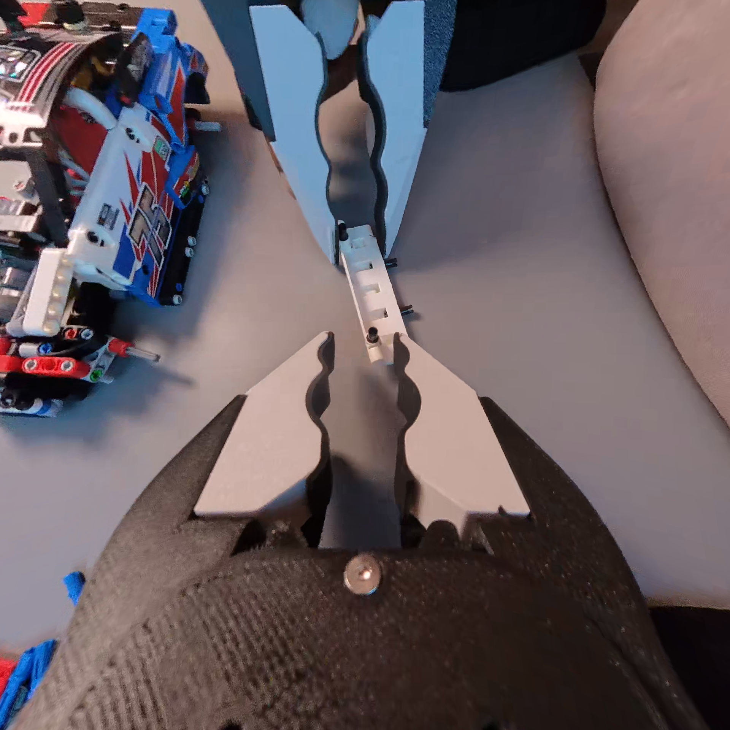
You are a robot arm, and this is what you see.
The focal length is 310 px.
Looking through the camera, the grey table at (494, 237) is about 19.5 cm away.
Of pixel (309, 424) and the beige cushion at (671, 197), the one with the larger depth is the beige cushion at (671, 197).
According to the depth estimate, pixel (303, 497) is 6.8 cm from the camera.
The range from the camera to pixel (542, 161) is 21.4 cm.
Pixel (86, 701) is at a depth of 3.8 cm.
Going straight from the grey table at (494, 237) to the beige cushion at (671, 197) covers 9.2 cm.
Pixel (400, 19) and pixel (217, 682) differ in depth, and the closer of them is pixel (217, 682).
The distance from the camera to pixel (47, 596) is 13.2 cm.
